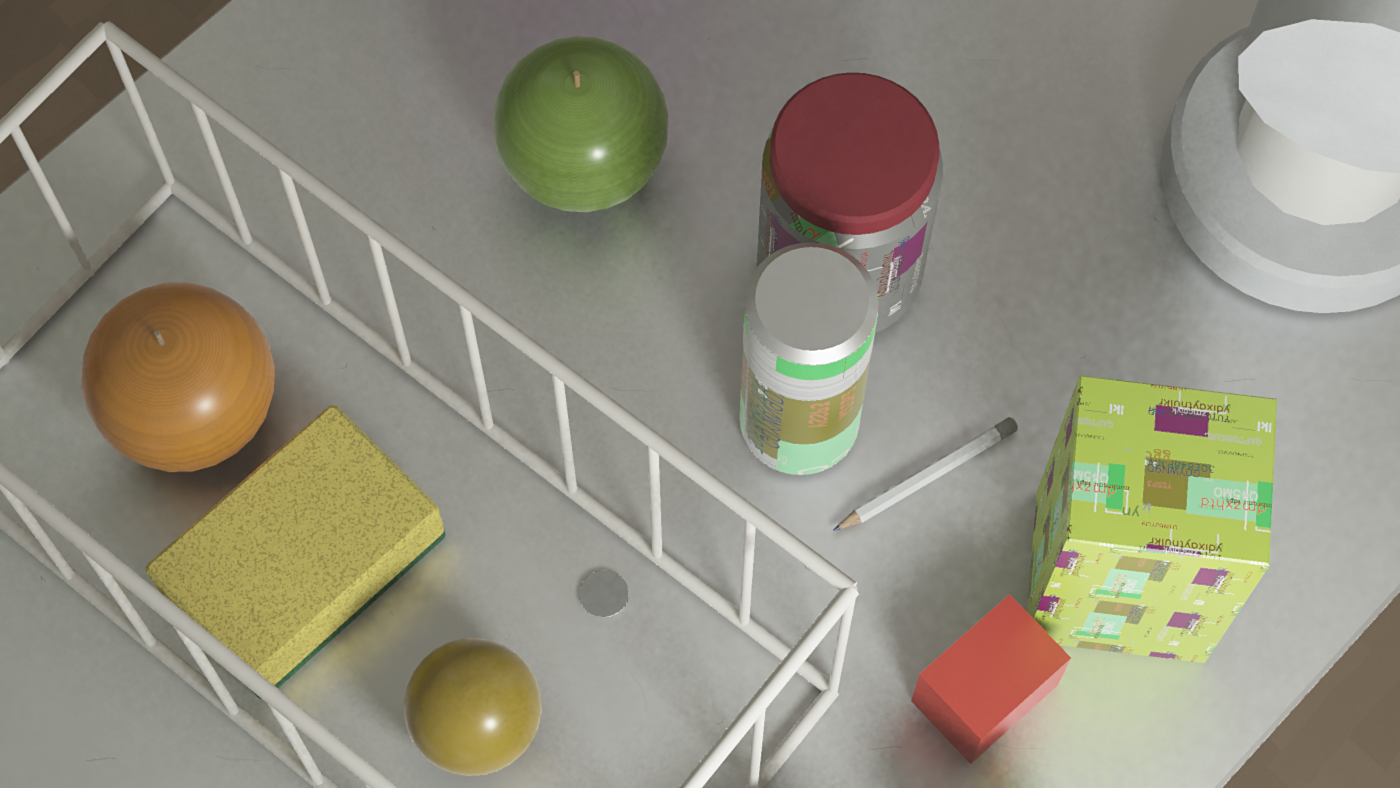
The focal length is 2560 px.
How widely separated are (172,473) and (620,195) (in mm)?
233

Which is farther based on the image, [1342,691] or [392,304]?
[1342,691]

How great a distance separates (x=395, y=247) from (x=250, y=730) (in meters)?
0.223

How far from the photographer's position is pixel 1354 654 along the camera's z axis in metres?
1.825

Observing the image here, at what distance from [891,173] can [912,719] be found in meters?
0.232

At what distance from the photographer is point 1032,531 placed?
1.119 metres

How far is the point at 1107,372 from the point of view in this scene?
1147 mm

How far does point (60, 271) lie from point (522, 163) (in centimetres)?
22.0

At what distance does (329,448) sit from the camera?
43.15 inches

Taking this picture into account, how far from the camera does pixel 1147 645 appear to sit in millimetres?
1083

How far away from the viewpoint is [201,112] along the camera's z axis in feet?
3.432

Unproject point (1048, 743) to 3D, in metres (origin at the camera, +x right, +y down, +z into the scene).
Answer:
(0.147, 0.148, 1.083)

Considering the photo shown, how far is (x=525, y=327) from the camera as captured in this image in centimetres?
115.4

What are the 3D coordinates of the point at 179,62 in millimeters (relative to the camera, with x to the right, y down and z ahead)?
(-245, -156, 1205)

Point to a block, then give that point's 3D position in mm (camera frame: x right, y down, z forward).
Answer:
[990, 678], at (119, 117, 1050)

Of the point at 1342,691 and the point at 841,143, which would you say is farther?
the point at 1342,691

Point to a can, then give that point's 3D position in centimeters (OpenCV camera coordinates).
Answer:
(806, 356), at (4.2, -1.5, 100.6)

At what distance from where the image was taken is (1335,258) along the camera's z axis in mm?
1129

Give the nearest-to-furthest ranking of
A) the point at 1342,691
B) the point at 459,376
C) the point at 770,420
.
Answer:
1. the point at 770,420
2. the point at 459,376
3. the point at 1342,691
